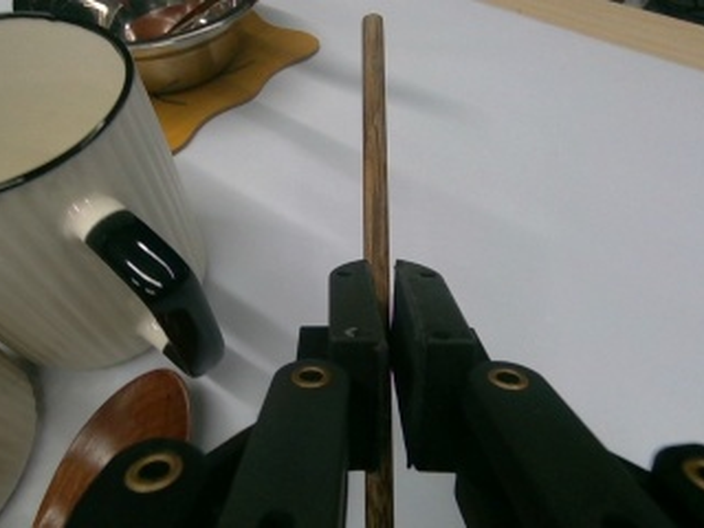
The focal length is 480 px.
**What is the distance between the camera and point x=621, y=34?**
The depth is 0.363 metres.

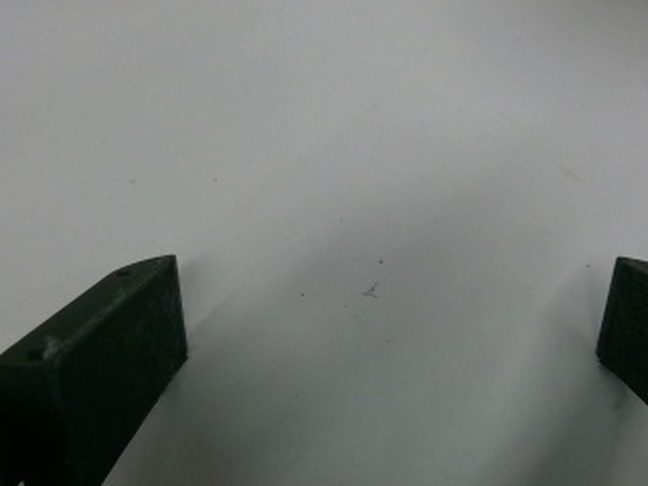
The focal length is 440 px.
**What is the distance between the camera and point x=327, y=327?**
The depth is 0.102 metres.

